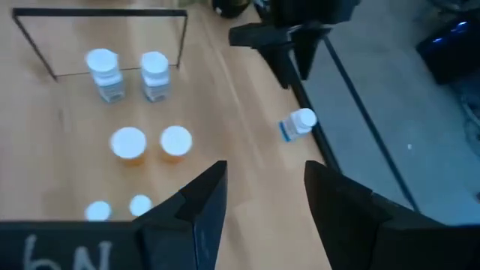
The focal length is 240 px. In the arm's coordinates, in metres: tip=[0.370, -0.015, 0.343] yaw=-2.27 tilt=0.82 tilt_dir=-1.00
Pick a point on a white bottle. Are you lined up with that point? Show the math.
White bottle: pixel (295, 126)
Where the gripper would land if lowered vertically: (183, 223)
Error right in the image ≈ 0.198 m
Error up in the image ≈ 0.184 m
Image right, in the arm's axes = (cos(yaw), sin(yaw)) = (cos(-2.27), sin(-2.27)) = (-0.644, -0.765)
Image up, in the arm's axes = (-sin(yaw), cos(yaw)) = (0.765, -0.644)
Move = error right * image right + error up * image up = 0.198 * (-0.644, -0.765) + 0.184 * (0.765, -0.644) = (0.013, -0.270) m
Target = tip + move = (0.370, -0.015) + (0.013, -0.270) = (0.383, -0.285) m
Length of the move = sqrt(0.013^2 + (-0.270)^2) = 0.270 m
Lined up (within 0.02 m)? 0.270 >= 0.02, so no
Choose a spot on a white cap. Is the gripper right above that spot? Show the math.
White cap: pixel (127, 139)
Where the gripper would land if lowered vertically: (183, 223)
Error right in the image ≈ -0.095 m
Error up in the image ≈ 0.099 m
Image right, in the arm's axes = (cos(yaw), sin(yaw)) = (cos(-2.27), sin(-2.27)) = (-0.644, -0.765)
Image up, in the arm's axes = (-sin(yaw), cos(yaw)) = (0.765, -0.644)
Move = error right * image right + error up * image up = -0.095 * (-0.644, -0.765) + 0.099 * (0.765, -0.644) = (0.137, 0.009) m
Target = tip + move = (0.370, -0.015) + (0.137, 0.009) = (0.507, -0.006) m
Length of the move = sqrt(0.137^2 + 0.009^2) = 0.137 m
Lined up (within 0.02 m)? 0.137 >= 0.02, so no
